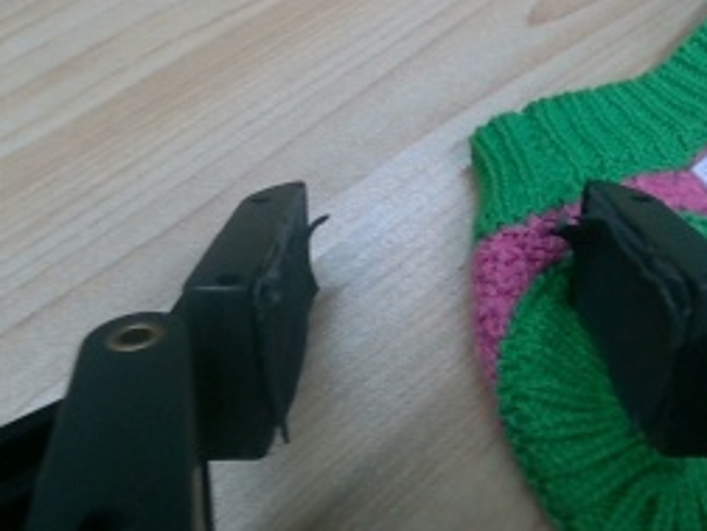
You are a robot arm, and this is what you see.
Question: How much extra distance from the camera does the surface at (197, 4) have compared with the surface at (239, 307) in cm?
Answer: 6.7 centimetres

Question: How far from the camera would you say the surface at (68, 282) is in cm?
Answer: 11.4 centimetres

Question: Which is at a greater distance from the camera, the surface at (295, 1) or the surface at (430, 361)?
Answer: the surface at (295, 1)

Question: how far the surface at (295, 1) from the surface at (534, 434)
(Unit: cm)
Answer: 10.7 centimetres

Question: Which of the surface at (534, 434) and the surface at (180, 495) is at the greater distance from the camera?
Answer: the surface at (534, 434)

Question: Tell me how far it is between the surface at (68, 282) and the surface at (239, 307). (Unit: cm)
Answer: 5.7 centimetres

